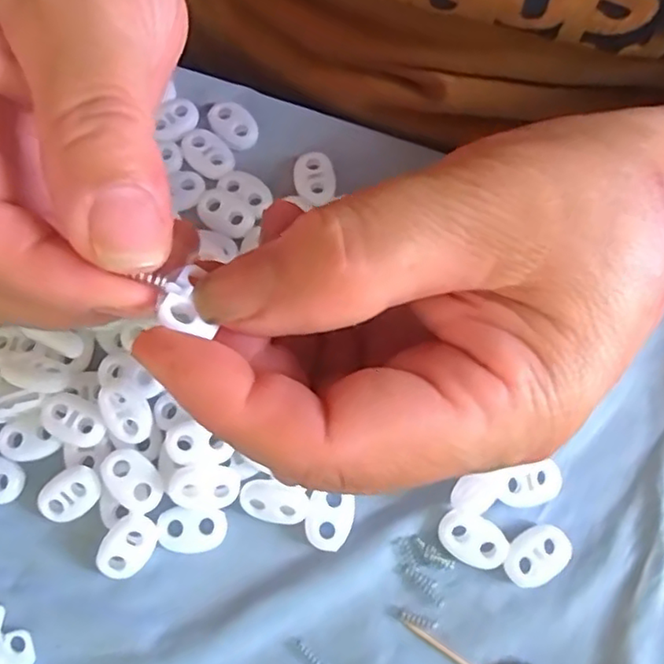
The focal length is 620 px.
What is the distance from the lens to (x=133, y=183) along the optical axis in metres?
0.118

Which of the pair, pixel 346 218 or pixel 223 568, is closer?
pixel 346 218

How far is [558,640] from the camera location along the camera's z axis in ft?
0.649

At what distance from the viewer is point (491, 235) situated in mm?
115

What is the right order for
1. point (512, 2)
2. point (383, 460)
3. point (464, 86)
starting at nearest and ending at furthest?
point (383, 460) < point (512, 2) < point (464, 86)

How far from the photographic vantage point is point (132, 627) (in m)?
0.191

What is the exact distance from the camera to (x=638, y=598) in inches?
7.88

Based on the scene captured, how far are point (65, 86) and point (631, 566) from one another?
211 millimetres

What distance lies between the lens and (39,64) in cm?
11.5

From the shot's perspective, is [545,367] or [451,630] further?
[451,630]

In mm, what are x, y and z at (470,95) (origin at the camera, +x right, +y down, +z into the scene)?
(51, -88, 232)

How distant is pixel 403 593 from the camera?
0.200 m

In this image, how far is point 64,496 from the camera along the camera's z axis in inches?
7.63

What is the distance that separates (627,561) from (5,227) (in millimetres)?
204

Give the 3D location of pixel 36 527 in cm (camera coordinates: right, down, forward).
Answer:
(-9.9, 6.5, 19.9)

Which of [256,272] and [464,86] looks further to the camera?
[464,86]

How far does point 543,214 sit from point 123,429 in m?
0.144

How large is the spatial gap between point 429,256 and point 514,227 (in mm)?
16

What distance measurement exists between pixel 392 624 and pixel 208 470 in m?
0.077

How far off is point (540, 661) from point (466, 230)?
15.1cm

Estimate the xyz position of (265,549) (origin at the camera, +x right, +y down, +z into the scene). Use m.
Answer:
(-0.022, 0.072, 0.201)

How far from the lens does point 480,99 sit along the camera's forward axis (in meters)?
0.234

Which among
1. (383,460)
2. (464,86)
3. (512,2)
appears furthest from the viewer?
(464,86)
